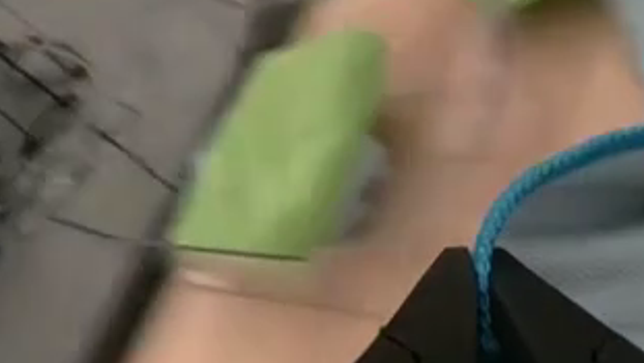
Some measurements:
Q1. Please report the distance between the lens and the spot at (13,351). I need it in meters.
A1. About 2.12 m from the camera.

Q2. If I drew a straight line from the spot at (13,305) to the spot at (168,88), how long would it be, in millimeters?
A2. That's roughly 844 mm.

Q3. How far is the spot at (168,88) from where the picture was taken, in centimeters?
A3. 238 cm, roughly.

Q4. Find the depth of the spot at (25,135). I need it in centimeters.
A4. Around 281 cm.

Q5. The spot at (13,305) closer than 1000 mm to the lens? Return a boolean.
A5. false

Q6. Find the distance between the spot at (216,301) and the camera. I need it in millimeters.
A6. The spot at (216,301) sits about 423 mm away.

